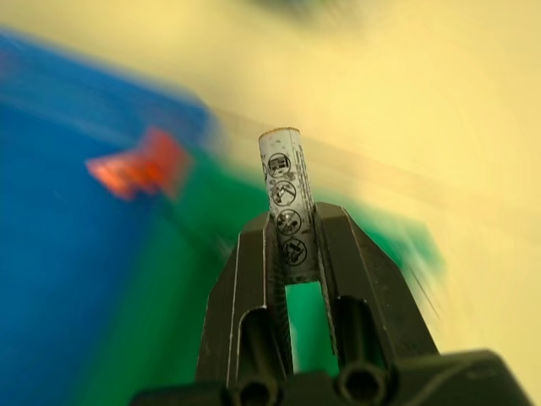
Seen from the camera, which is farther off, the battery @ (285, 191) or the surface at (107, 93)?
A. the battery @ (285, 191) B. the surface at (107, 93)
B. the surface at (107, 93)
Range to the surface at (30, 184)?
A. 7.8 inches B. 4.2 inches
A. 7.8 inches
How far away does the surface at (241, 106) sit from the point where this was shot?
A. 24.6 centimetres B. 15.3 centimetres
A. 24.6 centimetres
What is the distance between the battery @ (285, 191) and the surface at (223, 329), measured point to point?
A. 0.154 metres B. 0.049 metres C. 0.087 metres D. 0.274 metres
B. 0.049 metres
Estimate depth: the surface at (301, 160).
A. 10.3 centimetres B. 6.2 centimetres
A. 10.3 centimetres
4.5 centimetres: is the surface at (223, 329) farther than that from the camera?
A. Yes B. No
A. Yes
